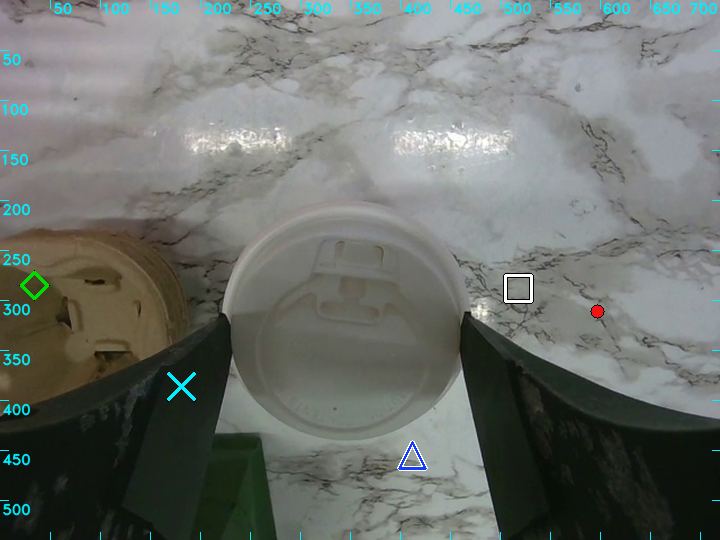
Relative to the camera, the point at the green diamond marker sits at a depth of 23.2 cm.
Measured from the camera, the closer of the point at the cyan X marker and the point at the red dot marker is the point at the cyan X marker.
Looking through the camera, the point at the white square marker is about 26.7 cm away.
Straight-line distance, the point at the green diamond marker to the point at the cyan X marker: 18.2 cm.
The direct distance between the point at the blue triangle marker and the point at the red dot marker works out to 15.3 cm.
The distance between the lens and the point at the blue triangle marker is 30.0 cm.
